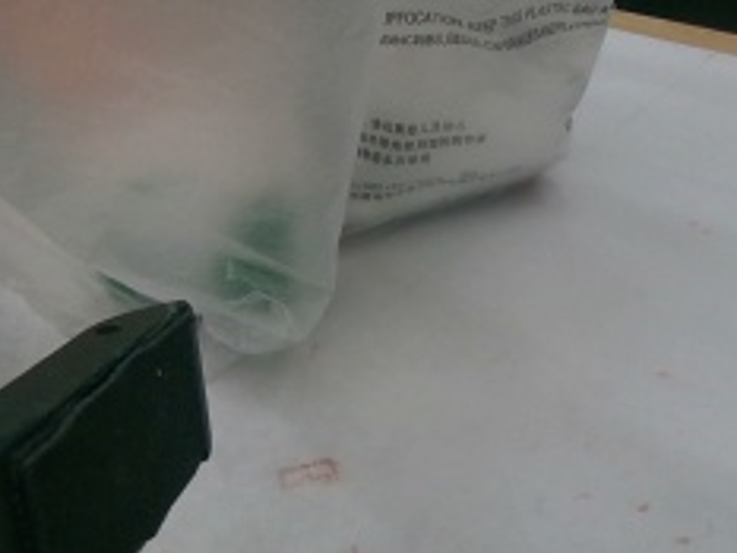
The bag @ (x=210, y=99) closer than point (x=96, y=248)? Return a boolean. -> true
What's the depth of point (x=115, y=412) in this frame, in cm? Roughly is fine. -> That's 8 cm.
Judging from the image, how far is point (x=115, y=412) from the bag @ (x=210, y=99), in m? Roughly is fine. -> About 0.09 m, straight-line.
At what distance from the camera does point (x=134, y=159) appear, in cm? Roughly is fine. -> The camera is 16 cm from point (x=134, y=159).
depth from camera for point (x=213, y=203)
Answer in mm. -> The depth is 162 mm.
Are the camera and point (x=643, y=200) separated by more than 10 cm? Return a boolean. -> true
